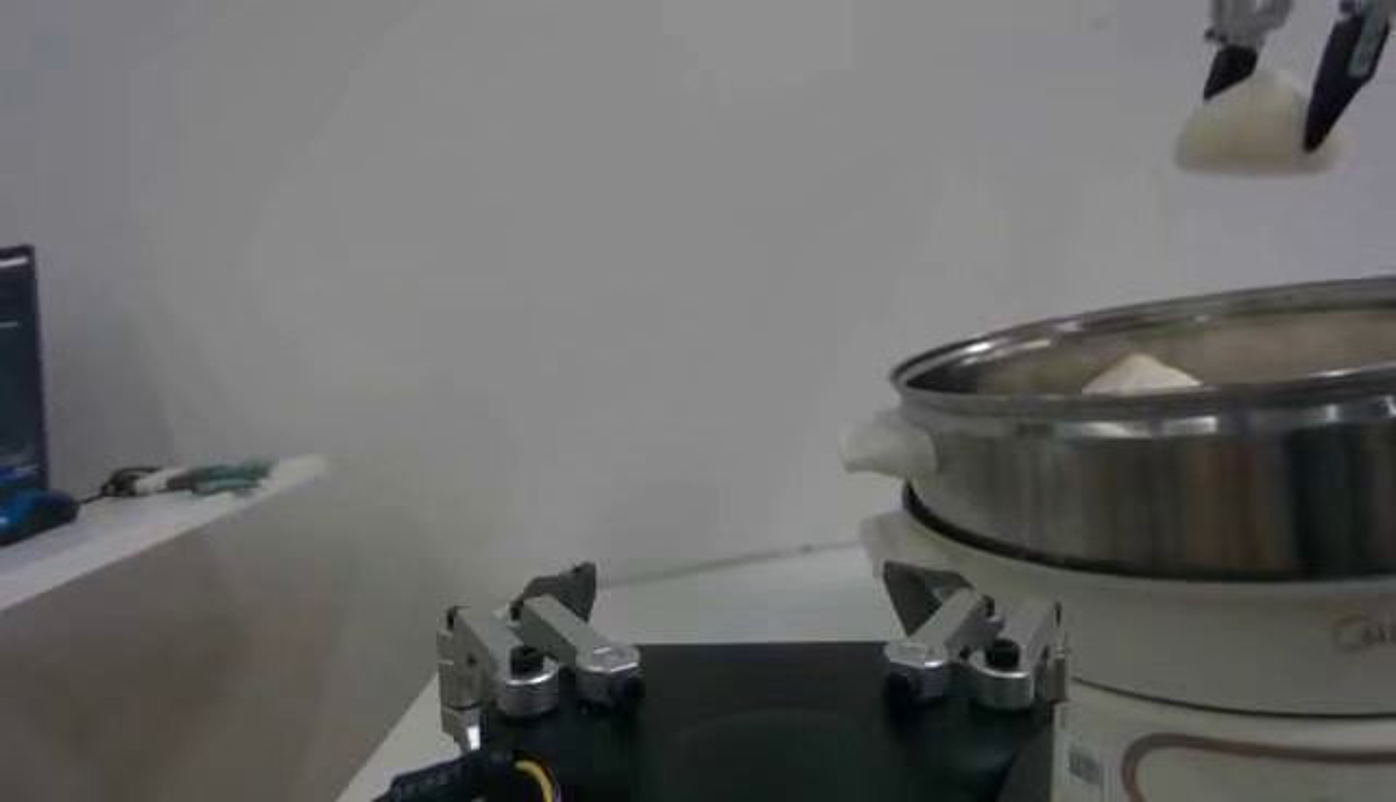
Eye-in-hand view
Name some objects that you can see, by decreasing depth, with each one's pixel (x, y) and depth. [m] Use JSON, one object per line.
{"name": "black monitor", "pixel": [22, 426], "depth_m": 0.685}
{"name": "blue computer mouse", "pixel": [25, 515], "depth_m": 0.510}
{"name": "white electric steamer", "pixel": [1202, 489], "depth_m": 0.258}

